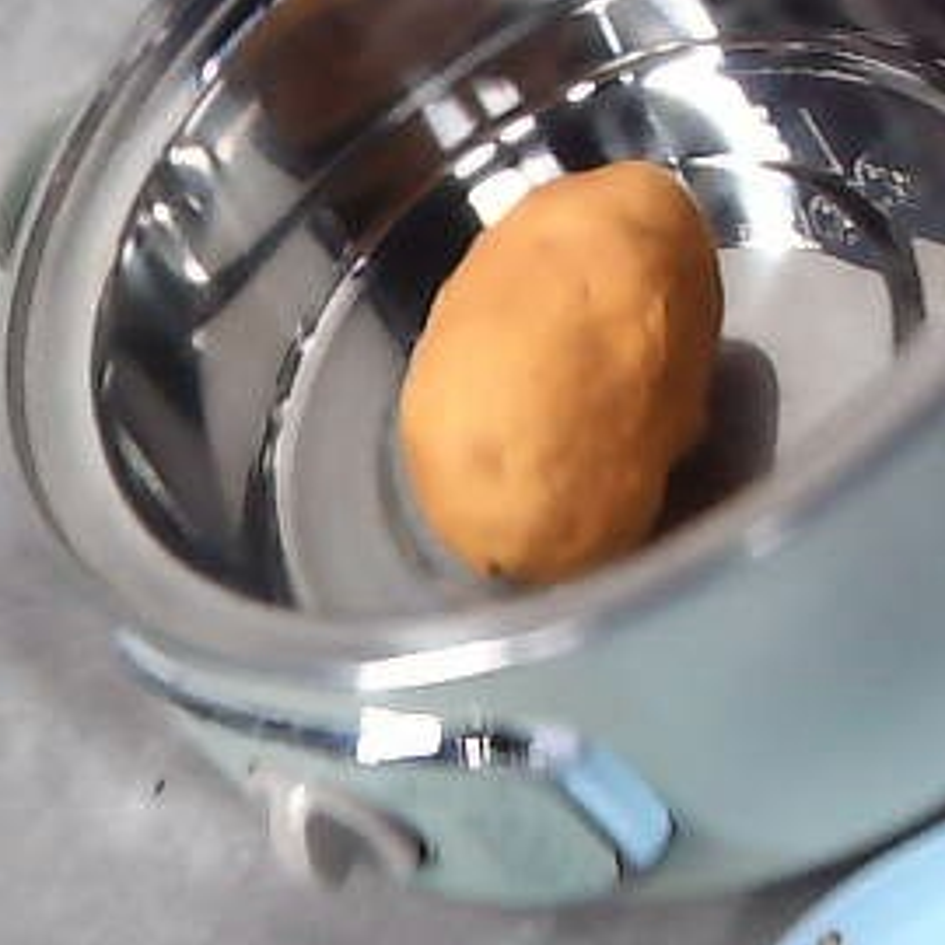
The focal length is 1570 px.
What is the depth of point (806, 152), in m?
0.389
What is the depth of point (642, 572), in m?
0.252
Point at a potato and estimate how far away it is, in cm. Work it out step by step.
Location: (558, 372)
Opposite edges: (469, 566), (666, 171)
Size in pixels = √((666 − 469)² + (566 − 171)²) = 441 px
Real size ≈ 9.2 cm
Distance = focal length × real size / size in pixels = 1570 × 9.2 / 441 = 32.8 cm
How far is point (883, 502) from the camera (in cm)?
24.6
